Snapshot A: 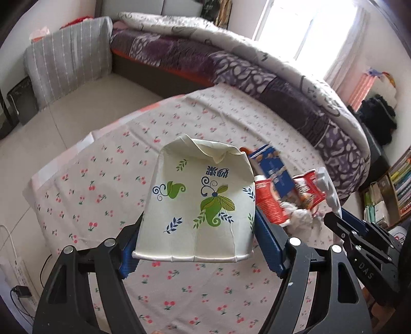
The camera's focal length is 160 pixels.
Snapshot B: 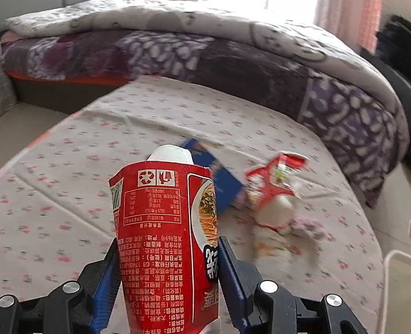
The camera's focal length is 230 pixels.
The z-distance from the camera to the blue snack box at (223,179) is 0.278 m.
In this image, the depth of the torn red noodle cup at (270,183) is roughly 0.251 m.
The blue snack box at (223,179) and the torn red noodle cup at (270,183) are 0.059 m apart.
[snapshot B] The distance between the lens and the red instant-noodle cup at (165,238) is 0.090 m.
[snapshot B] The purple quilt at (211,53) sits 0.506 m from the camera.
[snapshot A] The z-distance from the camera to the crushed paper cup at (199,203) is 0.093 m.
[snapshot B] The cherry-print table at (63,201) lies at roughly 0.260 m from the camera.
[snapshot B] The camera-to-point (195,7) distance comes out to 0.612 m.
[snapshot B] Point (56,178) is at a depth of 0.286 m.
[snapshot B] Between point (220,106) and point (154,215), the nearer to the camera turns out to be point (154,215).
